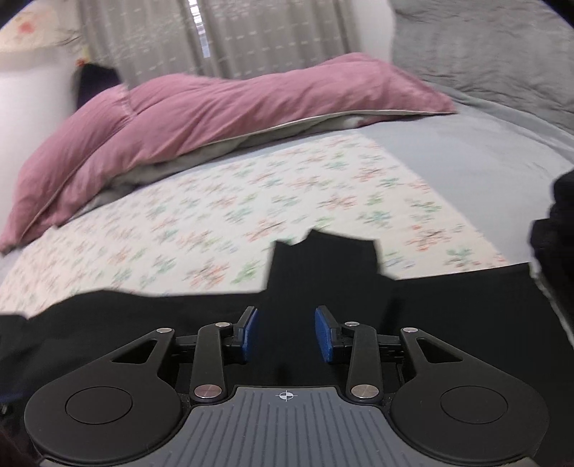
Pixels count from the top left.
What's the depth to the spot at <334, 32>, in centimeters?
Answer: The depth is 172.7 cm.
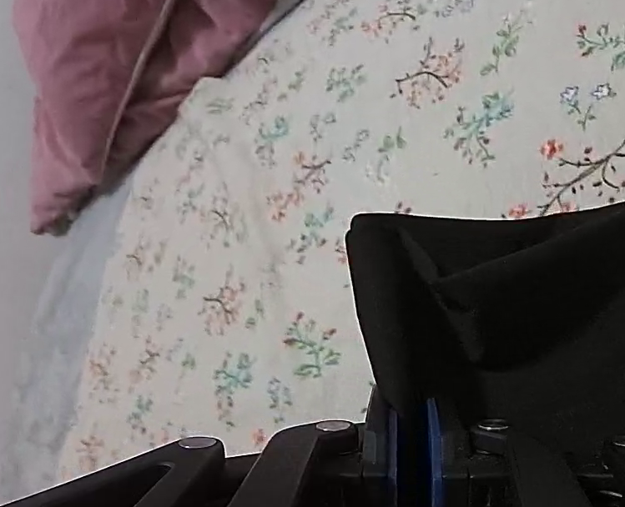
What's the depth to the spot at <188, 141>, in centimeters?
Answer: The depth is 65.6 cm.
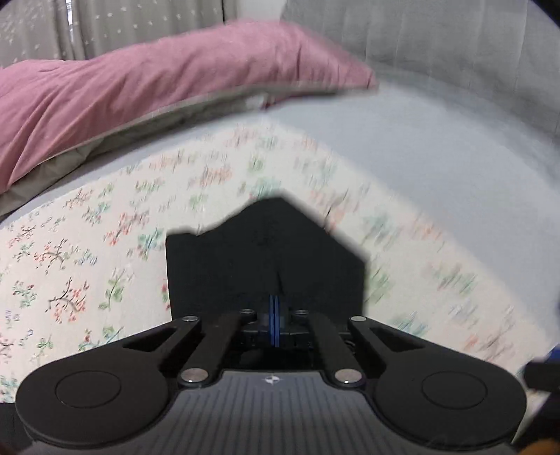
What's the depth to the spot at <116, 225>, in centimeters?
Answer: The depth is 22.9 cm.
